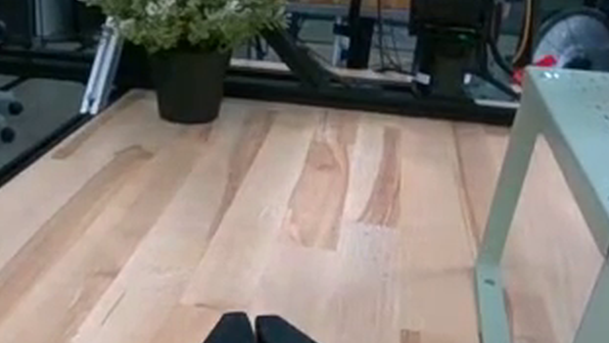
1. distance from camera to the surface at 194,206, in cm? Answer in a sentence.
From where the picture was taken, the surface at 194,206 is about 50.1 centimetres away.
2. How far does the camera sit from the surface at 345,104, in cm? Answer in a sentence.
The estimated depth of the surface at 345,104 from the camera is 77.5 centimetres.
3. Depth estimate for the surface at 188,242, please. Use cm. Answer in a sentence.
In camera coordinates, the surface at 188,242 has a depth of 44.9 centimetres.
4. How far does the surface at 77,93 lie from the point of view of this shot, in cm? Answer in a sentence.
The camera sees the surface at 77,93 at a depth of 77.1 centimetres.
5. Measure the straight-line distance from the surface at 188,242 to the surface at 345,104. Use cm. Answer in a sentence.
The segment joining the surface at 188,242 and the surface at 345,104 has a length of 37.1 centimetres.
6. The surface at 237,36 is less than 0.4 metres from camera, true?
No.
